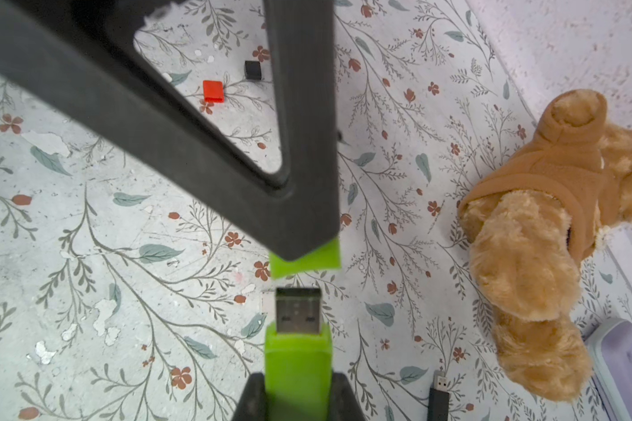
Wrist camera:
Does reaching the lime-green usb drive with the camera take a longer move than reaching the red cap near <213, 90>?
No

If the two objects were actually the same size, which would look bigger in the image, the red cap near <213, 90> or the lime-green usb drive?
The lime-green usb drive

